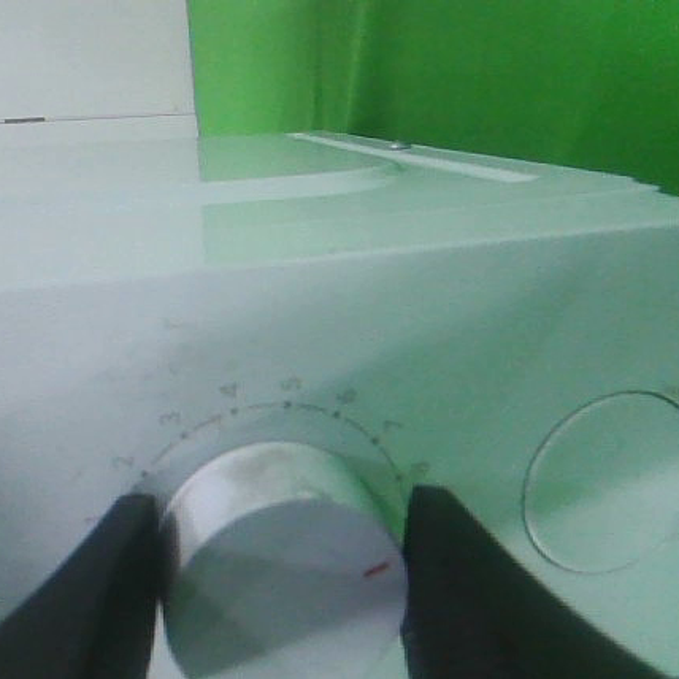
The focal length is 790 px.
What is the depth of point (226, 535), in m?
0.106
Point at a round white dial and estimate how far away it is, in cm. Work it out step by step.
Location: (273, 587)
Endpoints: (167, 575), (405, 575)
Span in pixels = 405 - 167 = 238 px
Actual span ~ 3.3 cm
Distance from the camera = focal length * actual span / span in pixels = 790 * 3.3 / 238 = 11.0 cm
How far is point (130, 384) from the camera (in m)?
0.116
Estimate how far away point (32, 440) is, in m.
0.115
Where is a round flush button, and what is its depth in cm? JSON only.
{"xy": [614, 483], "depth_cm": 13.4}
